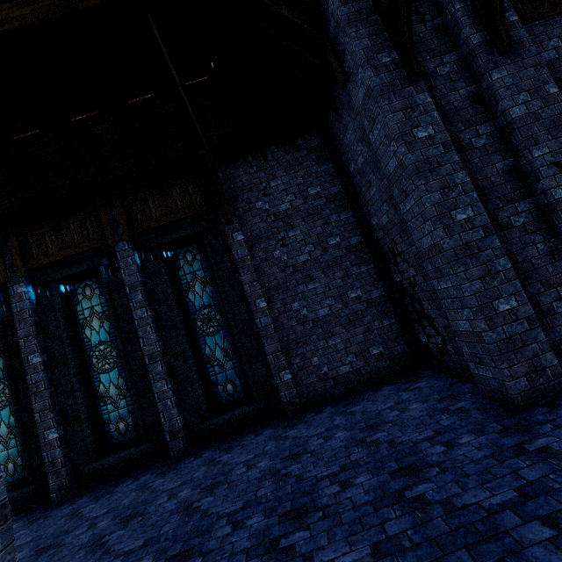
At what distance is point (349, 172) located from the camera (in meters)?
7.60

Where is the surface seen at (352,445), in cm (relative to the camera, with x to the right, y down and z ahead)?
(118, 271, 463)

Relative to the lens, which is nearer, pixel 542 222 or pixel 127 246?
pixel 542 222

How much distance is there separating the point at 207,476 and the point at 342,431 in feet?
8.90

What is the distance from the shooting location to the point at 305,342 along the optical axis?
7332 mm

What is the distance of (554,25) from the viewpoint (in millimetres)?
5176

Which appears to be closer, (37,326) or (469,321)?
(469,321)

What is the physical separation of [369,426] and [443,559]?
9.18 ft

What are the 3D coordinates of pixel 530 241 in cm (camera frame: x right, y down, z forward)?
(408, -64, 459)

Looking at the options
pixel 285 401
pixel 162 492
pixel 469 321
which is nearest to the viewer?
pixel 469 321

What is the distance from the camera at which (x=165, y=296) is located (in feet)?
25.4

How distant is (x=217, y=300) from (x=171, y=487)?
168 inches

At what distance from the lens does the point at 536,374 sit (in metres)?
4.01

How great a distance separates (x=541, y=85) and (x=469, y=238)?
3.00m

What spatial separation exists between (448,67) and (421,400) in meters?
6.17

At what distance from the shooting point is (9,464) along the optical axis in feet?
24.2

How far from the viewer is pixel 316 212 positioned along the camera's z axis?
25.7 feet

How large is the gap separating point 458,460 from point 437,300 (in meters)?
2.96

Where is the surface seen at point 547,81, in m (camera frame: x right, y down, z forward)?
(4.45, -3.34, 4.69)

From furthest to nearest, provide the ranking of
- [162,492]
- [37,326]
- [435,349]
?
[37,326], [435,349], [162,492]

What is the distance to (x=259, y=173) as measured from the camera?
8.03m

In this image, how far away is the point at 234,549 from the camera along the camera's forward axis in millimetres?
3264

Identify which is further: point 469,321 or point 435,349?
point 435,349
